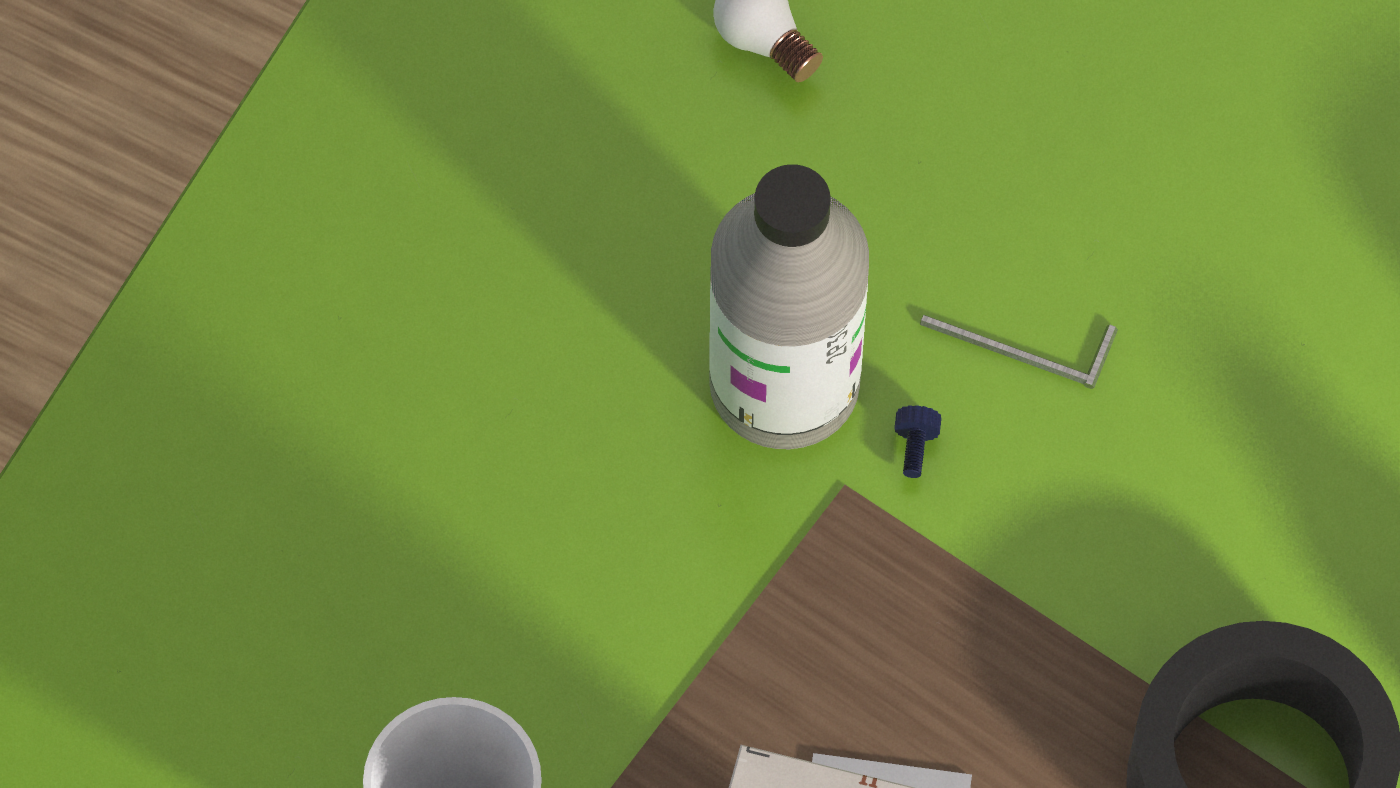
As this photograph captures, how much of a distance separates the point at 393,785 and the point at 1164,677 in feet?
1.029

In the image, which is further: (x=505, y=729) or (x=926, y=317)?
(x=926, y=317)

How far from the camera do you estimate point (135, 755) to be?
6.982ft

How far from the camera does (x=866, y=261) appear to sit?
2.087 m

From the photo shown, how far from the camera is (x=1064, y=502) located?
7.140 ft

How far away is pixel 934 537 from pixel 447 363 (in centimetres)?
22.0

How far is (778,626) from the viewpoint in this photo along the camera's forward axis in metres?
2.150

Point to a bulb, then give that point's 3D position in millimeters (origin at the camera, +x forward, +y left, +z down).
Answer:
(767, 34), at (2239, -29, -155)

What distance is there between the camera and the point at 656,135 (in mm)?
2247

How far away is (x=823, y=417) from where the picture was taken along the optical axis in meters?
2.166

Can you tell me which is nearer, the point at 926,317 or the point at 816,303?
the point at 816,303

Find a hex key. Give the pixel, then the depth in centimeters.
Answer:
[1029, 357], 219.9 centimeters

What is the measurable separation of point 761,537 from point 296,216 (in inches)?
9.80

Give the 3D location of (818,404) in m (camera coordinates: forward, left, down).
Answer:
(2.150, -0.049, 0.004)

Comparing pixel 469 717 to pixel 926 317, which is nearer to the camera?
pixel 469 717

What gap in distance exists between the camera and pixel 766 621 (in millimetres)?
2151

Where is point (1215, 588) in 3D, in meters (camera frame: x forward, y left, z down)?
(2.160, -0.215, 0.081)

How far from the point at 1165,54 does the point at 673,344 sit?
0.256 metres

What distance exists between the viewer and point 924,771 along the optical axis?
2120mm
